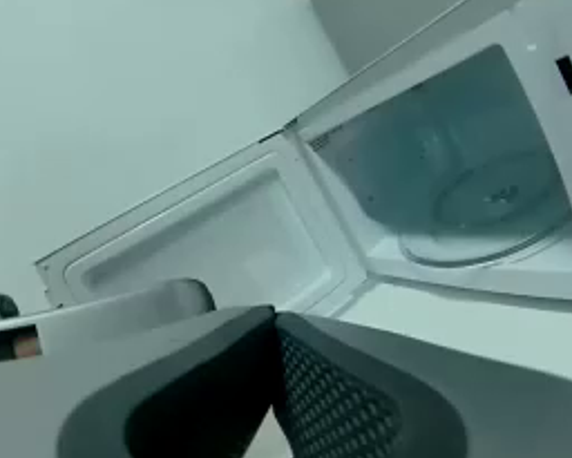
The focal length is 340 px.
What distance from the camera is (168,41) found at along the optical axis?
0.852 metres

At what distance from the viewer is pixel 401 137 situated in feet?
1.659

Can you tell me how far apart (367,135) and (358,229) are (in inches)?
5.47

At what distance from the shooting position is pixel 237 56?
3.016 ft

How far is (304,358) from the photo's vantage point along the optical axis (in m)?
0.093

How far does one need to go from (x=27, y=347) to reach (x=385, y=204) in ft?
1.488

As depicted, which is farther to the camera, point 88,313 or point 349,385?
point 88,313

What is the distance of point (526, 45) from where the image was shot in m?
0.159

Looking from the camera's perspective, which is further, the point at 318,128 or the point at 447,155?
the point at 447,155

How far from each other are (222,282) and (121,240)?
13.0cm

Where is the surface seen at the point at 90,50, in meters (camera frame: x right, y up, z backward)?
(-0.563, 0.481, -0.783)

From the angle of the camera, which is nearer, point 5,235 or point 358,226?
point 358,226

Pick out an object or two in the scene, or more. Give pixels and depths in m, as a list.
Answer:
- plate [499, 206]: 0.384 m

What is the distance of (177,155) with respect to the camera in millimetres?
874

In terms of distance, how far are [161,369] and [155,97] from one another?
92.7cm

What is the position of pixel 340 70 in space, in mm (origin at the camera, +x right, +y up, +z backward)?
(186, 521, -1029)

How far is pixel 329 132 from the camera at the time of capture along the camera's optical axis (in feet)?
1.457

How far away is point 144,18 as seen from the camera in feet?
2.703
